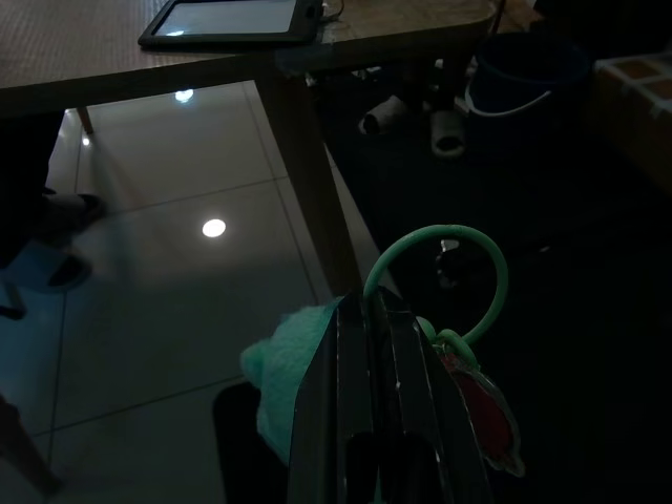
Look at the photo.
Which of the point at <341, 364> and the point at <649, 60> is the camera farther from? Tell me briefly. The point at <649, 60>, it's more distant.
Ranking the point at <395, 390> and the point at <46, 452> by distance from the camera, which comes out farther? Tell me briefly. That's the point at <46, 452>.
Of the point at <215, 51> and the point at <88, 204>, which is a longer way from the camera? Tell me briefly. The point at <88, 204> is farther.
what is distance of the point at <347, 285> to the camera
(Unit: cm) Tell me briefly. The point at <347, 285> sits about 59.1cm away.
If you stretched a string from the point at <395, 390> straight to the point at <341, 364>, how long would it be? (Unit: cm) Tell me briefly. Estimated: 1.1cm.
